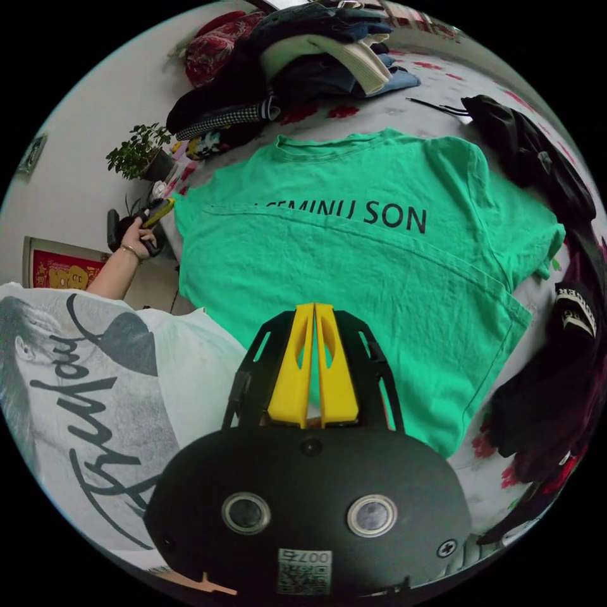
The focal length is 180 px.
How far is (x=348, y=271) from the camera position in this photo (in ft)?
0.95

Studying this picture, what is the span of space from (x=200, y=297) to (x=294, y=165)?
0.42m

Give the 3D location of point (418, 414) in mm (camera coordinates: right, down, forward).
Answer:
(179, 164, 222)

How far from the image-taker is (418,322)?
0.24m

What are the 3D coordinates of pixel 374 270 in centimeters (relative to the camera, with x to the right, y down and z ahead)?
(11.3, -6.4, 27.4)

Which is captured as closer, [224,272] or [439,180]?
[439,180]

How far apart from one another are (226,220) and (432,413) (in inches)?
24.34

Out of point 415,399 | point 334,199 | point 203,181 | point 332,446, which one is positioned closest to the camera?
point 332,446

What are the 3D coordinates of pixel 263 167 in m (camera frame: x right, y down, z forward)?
(-0.115, -0.400, 0.401)

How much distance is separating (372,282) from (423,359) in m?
0.14

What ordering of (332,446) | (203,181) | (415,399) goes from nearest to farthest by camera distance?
(332,446)
(415,399)
(203,181)

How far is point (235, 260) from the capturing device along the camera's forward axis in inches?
15.27

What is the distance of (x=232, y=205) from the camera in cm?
42.7

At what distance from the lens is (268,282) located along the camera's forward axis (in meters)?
0.34

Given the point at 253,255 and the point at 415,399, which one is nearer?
the point at 415,399

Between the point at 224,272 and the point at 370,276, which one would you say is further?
the point at 224,272

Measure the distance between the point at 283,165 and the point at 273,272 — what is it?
0.999ft

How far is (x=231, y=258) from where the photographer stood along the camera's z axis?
39.5cm

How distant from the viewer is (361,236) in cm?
28.5

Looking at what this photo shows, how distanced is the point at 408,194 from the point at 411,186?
23mm

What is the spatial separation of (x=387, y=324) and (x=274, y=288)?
8.39 inches

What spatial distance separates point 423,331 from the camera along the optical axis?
23.6cm

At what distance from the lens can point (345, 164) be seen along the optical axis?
12.29 inches
